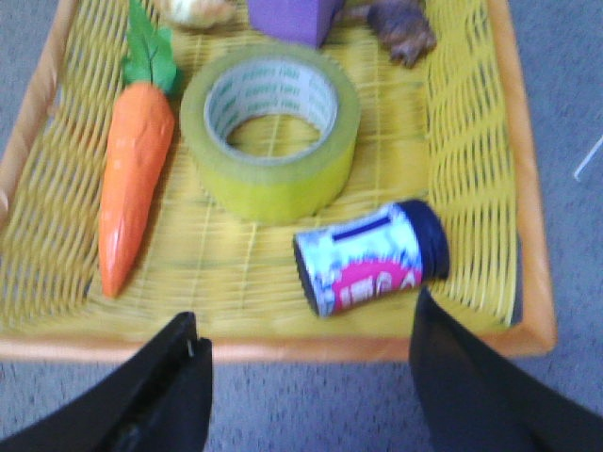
With the purple foam block at (292, 21) and the toy carrot compared, the object at the smaller distance from the fingertips is the toy carrot.
In this image, the farther of the pink label and the tape from the gripper's fingertips is the tape.
